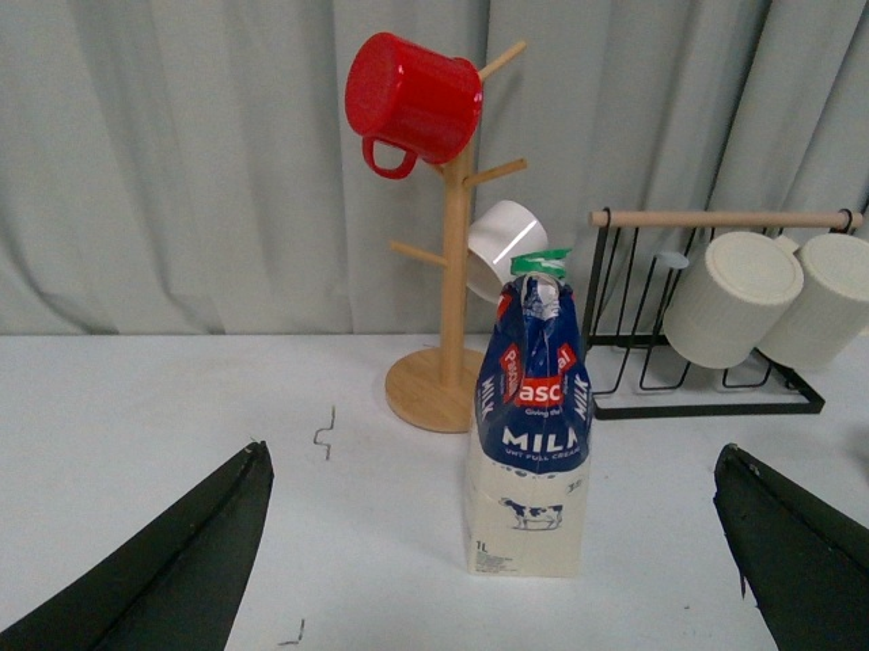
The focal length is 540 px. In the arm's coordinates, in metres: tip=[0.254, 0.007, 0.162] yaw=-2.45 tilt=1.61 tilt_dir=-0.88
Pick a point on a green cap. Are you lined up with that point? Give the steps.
Green cap: at (545, 261)
Going straight down, the gripper lands: below the picture
Gap right in the picture ≈ 0.052 m
Gap up in the picture ≈ 0.193 m
Picture right, in the arm's axes = (cos(yaw), sin(yaw)) = (cos(-2.45), sin(-2.45)) = (-0.770, -0.638)
Picture up, in the arm's axes = (-sin(yaw), cos(yaw)) = (0.638, -0.770)
Move = gap right × picture right + gap up × picture up = 0.052 × (-0.770, -0.638) + 0.193 × (0.638, -0.770) = (0.083, -0.182) m
New position = tip + move = (0.254, 0.007) + (0.083, -0.182) = (0.337, -0.175) m
Length of the move = √(0.083² + (-0.182)²) = 0.200 m
Lined up (within 0.02 m)? 0.200 ≥ 0.02, so no
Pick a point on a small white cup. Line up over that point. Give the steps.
Small white cup: at (828, 315)
Going straight down, the gripper lands: below the picture
Gap right in the picture ≈ 0.307 m
Gap up in the picture ≈ 0.300 m
Picture right, in the arm's axes = (cos(yaw), sin(yaw)) = (cos(-2.45), sin(-2.45)) = (-0.770, -0.638)
Picture up, in the arm's axes = (-sin(yaw), cos(yaw)) = (0.638, -0.770)
Move = gap right × picture right + gap up × picture up = 0.307 × (-0.770, -0.638) + 0.300 × (0.638, -0.770) = (-0.045, -0.427) m
New position = tip + move = (0.254, 0.007) + (-0.045, -0.427) = (0.209, -0.420) m
Length of the move = √((-0.045)² + (-0.427)²) = 0.429 m
Lined up to begin with (within 0.02 m)? 0.429 ≥ 0.02, so no
